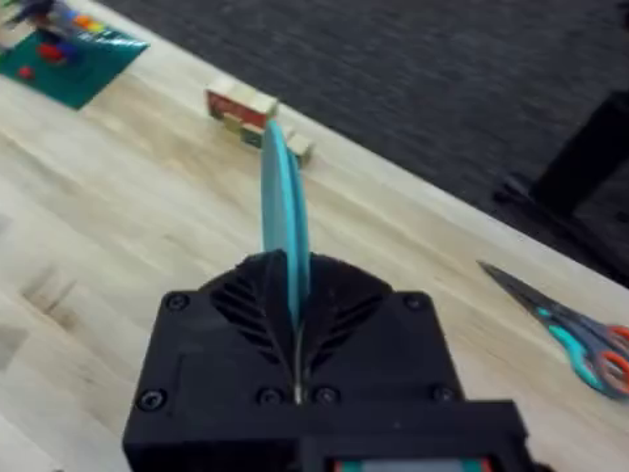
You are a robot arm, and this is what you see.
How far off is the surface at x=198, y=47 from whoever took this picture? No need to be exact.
Maybe 208 centimeters.

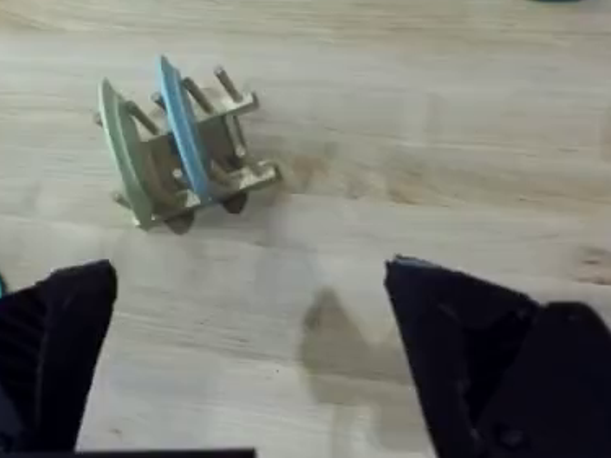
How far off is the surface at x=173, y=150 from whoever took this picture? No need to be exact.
Maybe 50 centimeters.

